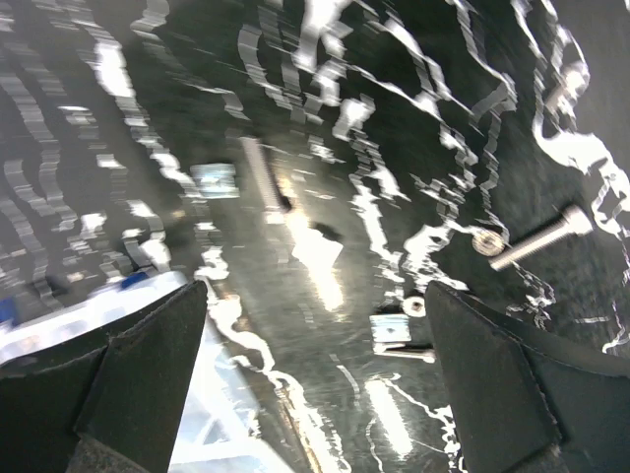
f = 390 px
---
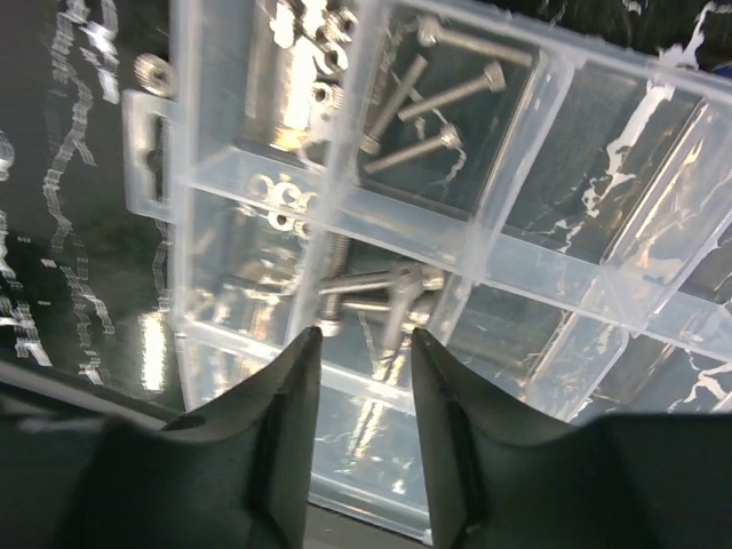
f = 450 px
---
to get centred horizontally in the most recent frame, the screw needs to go left.
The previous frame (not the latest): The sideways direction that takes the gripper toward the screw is right.
